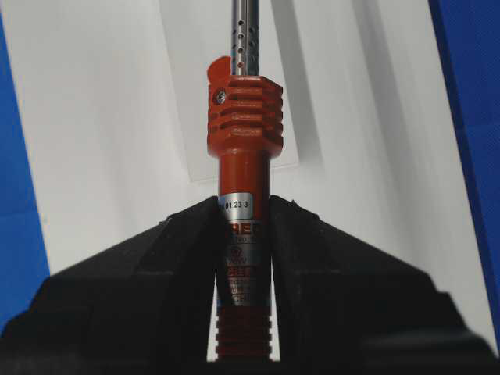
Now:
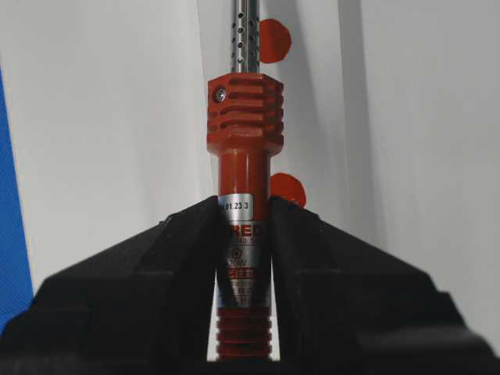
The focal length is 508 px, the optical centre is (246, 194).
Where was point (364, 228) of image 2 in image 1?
[304, 111]
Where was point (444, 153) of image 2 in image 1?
[363, 44]
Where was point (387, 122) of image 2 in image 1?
[313, 24]
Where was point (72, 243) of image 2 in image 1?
[67, 148]
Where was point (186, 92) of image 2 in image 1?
[152, 18]
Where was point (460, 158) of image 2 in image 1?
[376, 46]
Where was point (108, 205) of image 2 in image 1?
[96, 114]
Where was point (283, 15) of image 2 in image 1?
out of view
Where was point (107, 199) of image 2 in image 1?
[94, 109]
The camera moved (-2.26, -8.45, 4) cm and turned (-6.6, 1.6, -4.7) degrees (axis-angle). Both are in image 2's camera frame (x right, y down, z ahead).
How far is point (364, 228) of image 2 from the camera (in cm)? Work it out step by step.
Match in image 1: (304, 111)
Lens distortion: small
Corrected for the turn = (304, 111) rotated by (6.6, -1.6, 4.7) degrees = (300, 55)
Disparity in y = 55 − 228 = -173 px
Pixels from centre = 55 − 194 = -139 px
Depth = (focal length × move down − pixels from centre × move ahead) ÷ disparity = (508 × (-8.45) − (-139) × 4) ÷ (-173) = (-4292.6 − (-556)) ÷ (-173) = -3736.6 ÷ (-173) = 21.6 cm
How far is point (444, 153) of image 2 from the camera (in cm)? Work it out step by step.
Match in image 1: (363, 44)
Lens distortion: small
Corrected for the turn = (363, 44) rotated by (6.6, -1.6, 4.7) degrees = (367, -11)
Disparity in y = -11 − 153 = -164 px
Pixels from centre = -11 − 194 = -205 px
Depth = (focal length × move down − pixels from centre × move ahead) ÷ disparity = (508 × (-8.45) − (-205) × 4) ÷ (-164) = (-4292.6 − (-820)) ÷ (-164) = -3472.6 ÷ (-164) = 21.2 cm
